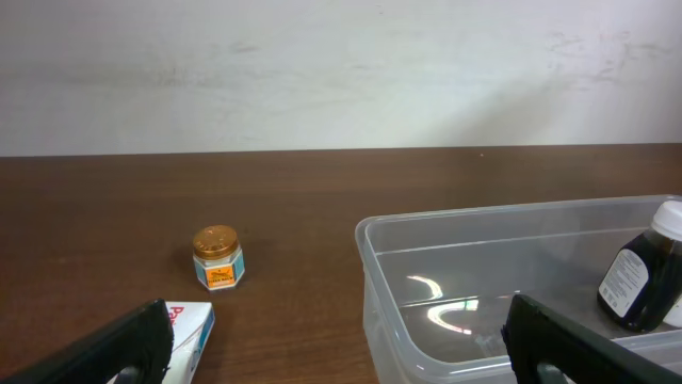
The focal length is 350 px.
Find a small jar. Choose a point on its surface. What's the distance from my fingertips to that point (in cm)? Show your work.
Where the fingertips would meet: at (339, 315), depth ≈ 9.5 cm
Small jar: at (218, 256), depth ≈ 30.5 cm
Ahead = object depth − fingertip depth = 30.5 − 9.5 = 21.0 cm
Right of the fingertips ≈ -10.8 cm
Down from the fingertips ≈ 2.3 cm
Distance = √(ahead² + right² + down²) = √(21.0² + (-10.8)² + 2.3²) = 23.7 cm
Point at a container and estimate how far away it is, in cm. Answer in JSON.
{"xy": [451, 260], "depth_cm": 29.6}
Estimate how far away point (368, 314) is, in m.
0.291
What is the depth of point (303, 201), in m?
0.473
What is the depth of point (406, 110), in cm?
62.2
